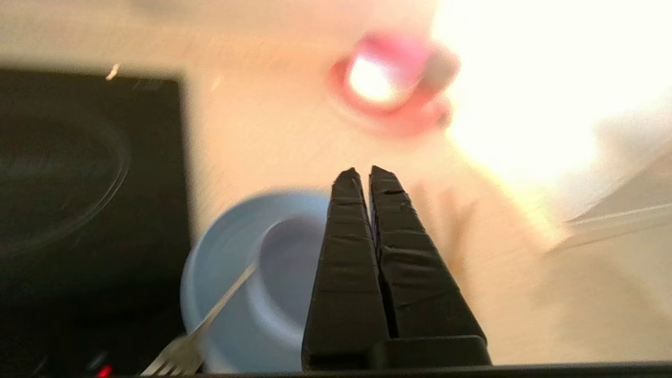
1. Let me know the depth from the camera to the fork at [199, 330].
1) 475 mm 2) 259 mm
2) 259 mm
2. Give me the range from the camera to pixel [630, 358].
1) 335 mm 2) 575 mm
1) 335 mm
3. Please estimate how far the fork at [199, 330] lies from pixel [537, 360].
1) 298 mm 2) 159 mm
1) 298 mm
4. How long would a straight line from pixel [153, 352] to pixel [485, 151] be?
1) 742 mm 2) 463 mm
2) 463 mm
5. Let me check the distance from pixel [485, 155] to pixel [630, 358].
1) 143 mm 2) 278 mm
2) 278 mm
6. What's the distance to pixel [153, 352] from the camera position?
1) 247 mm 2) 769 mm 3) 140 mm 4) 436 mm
1) 247 mm
